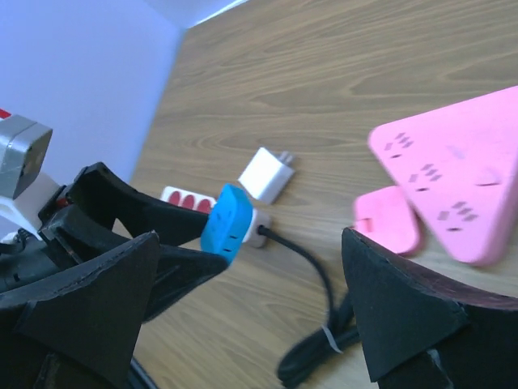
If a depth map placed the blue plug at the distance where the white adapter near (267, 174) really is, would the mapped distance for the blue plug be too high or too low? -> too high
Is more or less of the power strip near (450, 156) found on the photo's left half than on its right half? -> less
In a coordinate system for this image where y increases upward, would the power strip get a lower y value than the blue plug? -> no
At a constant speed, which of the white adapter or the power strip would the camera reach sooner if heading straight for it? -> the power strip
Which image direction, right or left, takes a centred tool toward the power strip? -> right
